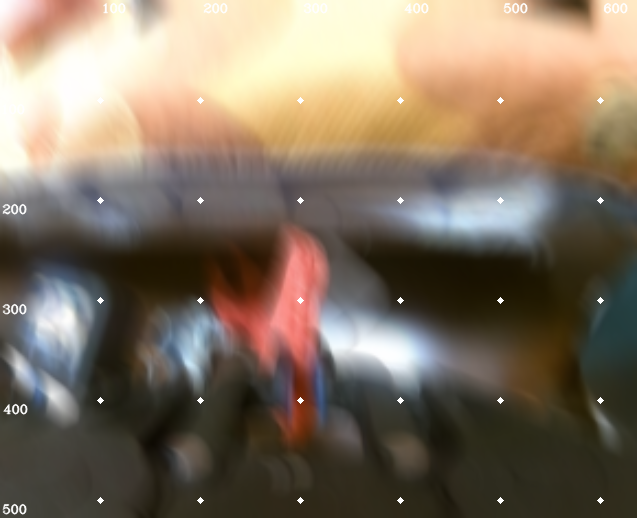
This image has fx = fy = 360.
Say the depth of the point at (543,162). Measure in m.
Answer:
0.213
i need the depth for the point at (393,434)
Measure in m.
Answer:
0.064
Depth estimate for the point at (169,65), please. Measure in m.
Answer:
0.256
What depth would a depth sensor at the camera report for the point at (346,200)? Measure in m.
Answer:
0.297
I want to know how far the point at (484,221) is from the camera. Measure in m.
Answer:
0.265
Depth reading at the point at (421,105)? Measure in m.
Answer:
0.211
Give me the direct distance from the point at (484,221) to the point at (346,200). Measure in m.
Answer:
0.113
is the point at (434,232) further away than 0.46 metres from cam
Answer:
Nope
